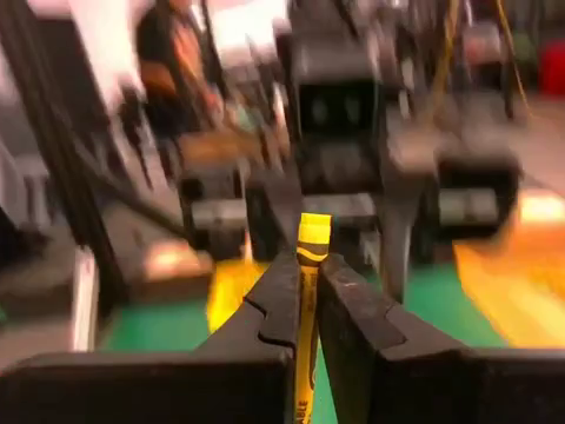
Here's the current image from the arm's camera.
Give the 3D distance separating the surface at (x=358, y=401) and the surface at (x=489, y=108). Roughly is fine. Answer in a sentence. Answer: A string stretched from the surface at (x=358, y=401) to the surface at (x=489, y=108) would measure 4.7 m.
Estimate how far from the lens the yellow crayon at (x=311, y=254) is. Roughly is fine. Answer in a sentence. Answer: The yellow crayon at (x=311, y=254) sits 0.1 m from the camera.
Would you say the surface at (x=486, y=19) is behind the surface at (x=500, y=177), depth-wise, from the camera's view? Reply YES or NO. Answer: YES
